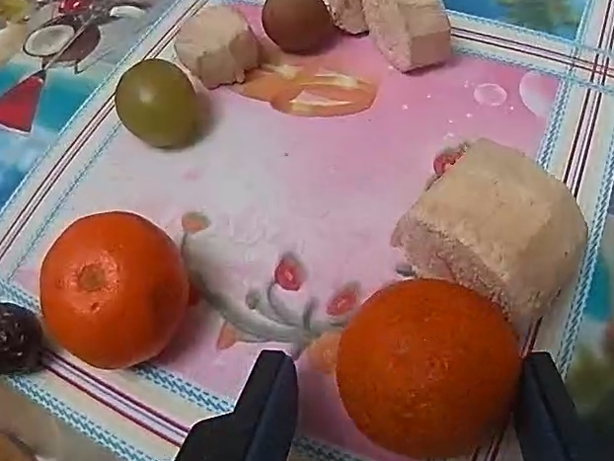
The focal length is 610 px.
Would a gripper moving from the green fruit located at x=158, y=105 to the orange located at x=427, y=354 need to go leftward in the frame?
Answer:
No.
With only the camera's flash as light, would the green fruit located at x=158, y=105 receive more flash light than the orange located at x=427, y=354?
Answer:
No.
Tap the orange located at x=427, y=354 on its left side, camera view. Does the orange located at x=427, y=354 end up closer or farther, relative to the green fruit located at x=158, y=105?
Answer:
Farther.
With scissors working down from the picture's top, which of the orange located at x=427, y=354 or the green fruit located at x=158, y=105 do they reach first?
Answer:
The green fruit.
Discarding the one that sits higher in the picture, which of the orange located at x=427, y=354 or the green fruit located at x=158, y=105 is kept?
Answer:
The orange.
